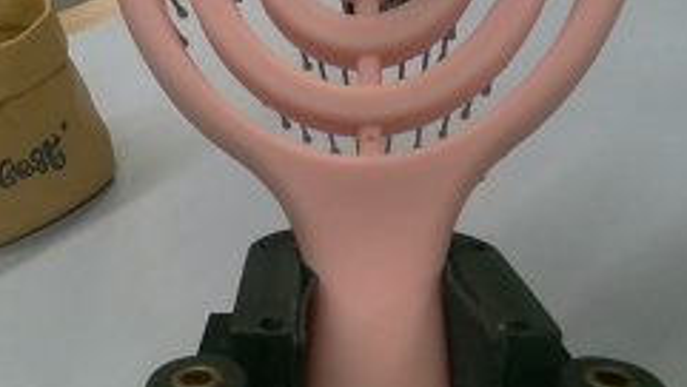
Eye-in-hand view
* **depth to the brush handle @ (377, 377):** 7.8 cm.
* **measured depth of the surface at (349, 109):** 8.3 cm.
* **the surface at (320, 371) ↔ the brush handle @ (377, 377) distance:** 0.8 cm.
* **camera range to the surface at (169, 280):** 22.3 cm.
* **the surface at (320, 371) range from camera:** 8.0 cm.
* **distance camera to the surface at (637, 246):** 22.0 cm.
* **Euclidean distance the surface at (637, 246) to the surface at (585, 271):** 2.2 cm.
